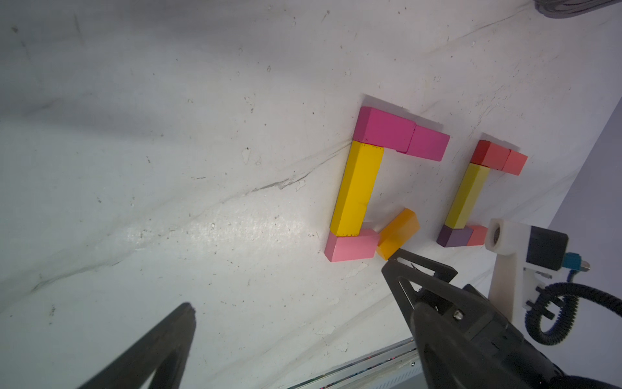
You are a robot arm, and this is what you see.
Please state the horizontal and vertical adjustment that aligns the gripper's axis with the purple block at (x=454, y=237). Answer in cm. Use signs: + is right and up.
21.8, -11.2
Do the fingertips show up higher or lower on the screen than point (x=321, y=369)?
higher
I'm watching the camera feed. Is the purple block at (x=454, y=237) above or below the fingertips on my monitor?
above
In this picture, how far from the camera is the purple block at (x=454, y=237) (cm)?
32.0
